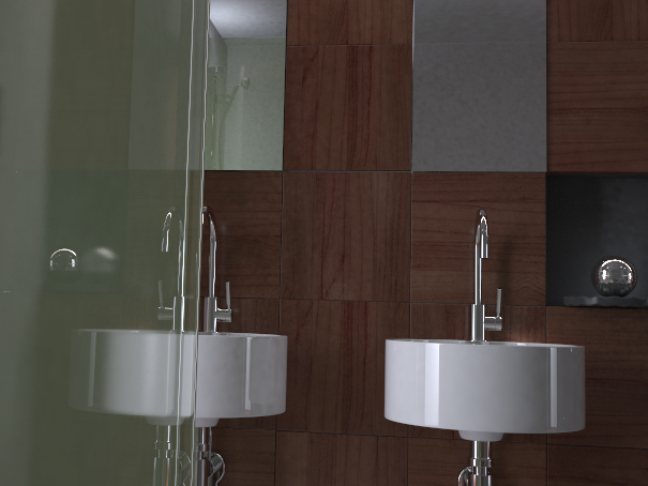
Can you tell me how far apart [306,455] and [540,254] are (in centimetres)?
73

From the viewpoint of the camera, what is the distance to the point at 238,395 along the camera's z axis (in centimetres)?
195

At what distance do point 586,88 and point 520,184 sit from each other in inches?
11.0

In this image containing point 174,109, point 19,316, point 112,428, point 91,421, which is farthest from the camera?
point 174,109

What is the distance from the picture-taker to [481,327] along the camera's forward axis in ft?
7.30

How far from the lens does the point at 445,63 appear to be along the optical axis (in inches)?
92.2

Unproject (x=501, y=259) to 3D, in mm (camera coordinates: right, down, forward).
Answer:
(420, 39, 2300)

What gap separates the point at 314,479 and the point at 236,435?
0.21 m

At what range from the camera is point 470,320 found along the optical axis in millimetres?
2236

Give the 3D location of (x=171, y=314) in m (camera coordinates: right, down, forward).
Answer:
(-0.12, 0.06, 0.75)

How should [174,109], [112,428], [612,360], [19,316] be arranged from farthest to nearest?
1. [612,360]
2. [174,109]
3. [112,428]
4. [19,316]

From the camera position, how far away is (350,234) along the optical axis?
2.33 m

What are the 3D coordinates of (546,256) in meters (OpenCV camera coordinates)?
(0.55, 0.03, 2.41)

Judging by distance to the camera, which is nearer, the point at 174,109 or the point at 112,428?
the point at 112,428

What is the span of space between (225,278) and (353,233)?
336mm

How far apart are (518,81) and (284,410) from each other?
967mm

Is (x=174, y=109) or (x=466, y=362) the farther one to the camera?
(x=466, y=362)

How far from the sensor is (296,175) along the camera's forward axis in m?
2.36

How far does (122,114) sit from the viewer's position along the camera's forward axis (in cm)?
60

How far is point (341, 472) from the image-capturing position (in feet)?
7.51

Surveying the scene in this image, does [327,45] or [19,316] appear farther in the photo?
[327,45]

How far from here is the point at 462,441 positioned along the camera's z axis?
2.27 m

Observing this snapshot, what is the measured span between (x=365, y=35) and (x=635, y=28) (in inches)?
25.2
